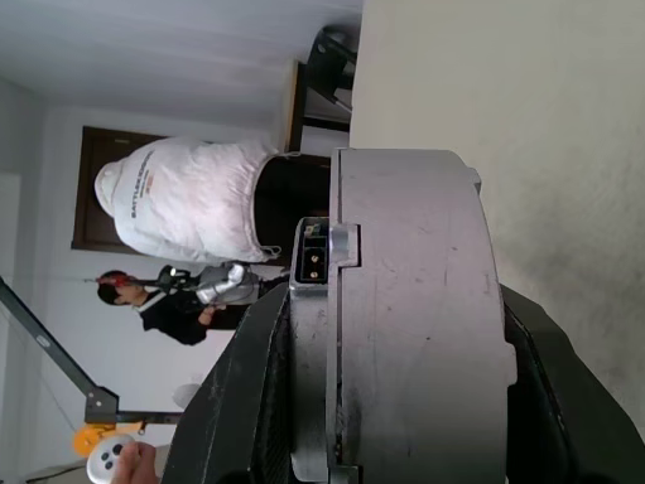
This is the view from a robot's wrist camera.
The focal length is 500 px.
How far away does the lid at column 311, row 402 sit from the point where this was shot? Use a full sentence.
The z-distance from the camera to the lid at column 311, row 402 is 7.6 centimetres.
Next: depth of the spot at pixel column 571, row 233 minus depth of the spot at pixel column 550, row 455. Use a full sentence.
With the spot at pixel column 550, row 455 set to zero depth, the spot at pixel column 571, row 233 sits at 14.9 centimetres.
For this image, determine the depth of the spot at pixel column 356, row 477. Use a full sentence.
Measured from the camera, the spot at pixel column 356, row 477 is 6.6 centimetres away.
